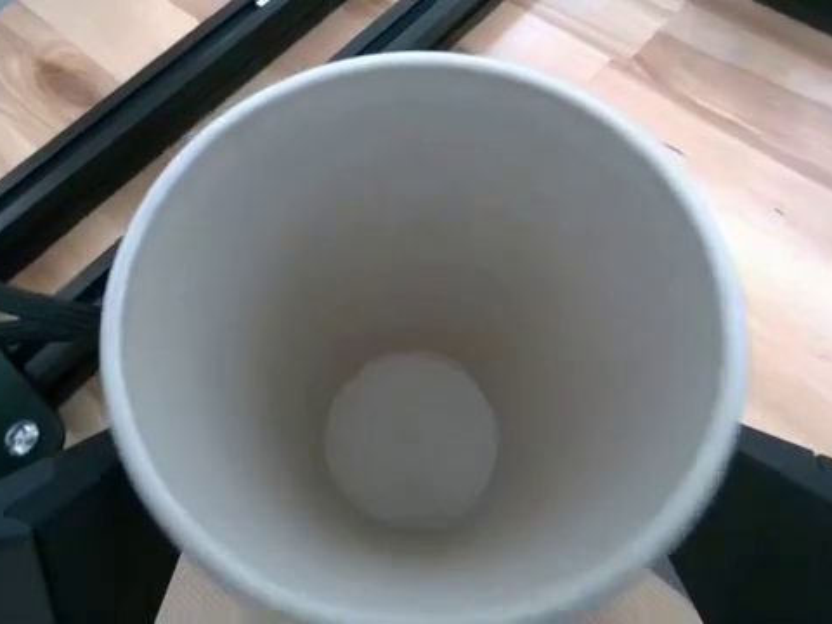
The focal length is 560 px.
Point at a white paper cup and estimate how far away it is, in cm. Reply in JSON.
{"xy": [415, 312], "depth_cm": 14.4}
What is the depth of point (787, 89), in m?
0.215
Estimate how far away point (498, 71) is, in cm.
8.6
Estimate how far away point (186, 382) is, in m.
0.088
